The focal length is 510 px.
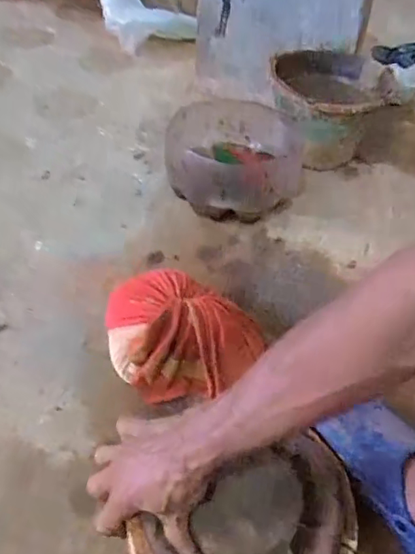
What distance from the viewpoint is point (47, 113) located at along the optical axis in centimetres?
123.1

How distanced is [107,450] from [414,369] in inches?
12.74

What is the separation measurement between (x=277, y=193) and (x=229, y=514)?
0.583 m

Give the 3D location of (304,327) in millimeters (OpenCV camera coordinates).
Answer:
(73, 38, 383)

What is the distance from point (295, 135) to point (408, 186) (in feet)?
0.809

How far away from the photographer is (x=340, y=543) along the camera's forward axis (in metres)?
0.482

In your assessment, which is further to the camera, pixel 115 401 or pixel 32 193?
pixel 32 193

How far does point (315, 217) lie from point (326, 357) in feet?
1.979

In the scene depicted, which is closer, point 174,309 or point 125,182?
point 174,309

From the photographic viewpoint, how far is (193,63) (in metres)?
1.391

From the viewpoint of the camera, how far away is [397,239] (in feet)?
3.136

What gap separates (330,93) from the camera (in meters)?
1.152

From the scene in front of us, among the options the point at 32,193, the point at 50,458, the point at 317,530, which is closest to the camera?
the point at 317,530

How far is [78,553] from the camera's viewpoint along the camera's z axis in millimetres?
514

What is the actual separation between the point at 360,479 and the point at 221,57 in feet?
3.602

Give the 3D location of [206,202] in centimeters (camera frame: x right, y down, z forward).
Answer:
(-0.2, -12.9, 90.2)

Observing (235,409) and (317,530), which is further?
(317,530)

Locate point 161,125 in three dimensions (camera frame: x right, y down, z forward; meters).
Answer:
(-0.104, -0.340, 1.176)

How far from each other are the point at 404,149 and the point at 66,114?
2.635 feet

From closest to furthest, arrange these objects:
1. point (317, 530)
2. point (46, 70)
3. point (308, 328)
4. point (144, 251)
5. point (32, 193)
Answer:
point (308, 328) < point (317, 530) < point (144, 251) < point (32, 193) < point (46, 70)

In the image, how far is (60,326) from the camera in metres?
0.737

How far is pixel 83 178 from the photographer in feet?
3.305

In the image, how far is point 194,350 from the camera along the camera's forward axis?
627mm
